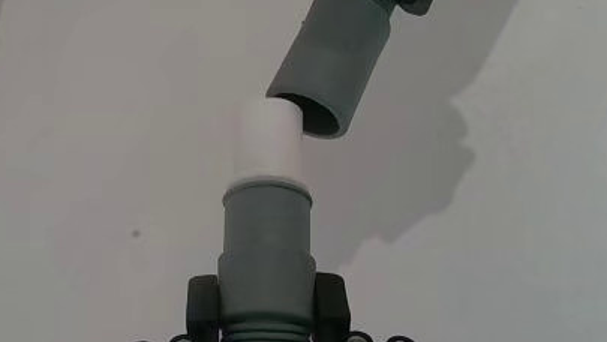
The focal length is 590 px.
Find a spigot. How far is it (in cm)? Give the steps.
Pixel: (269, 143)
Endpoints: (236, 142), (301, 144)
Apparent size = √((301 - 236)² + (144 - 142)²) = 65 px
True size ≈ 1.9 cm
Distance from the camera = focal length × true size / apparent size = 590 × 1.9 / 65 = 17.2 cm
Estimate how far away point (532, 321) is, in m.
0.266
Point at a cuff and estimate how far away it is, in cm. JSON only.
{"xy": [336, 54], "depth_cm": 17.9}
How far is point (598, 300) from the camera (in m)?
0.261
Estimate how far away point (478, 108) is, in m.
0.299
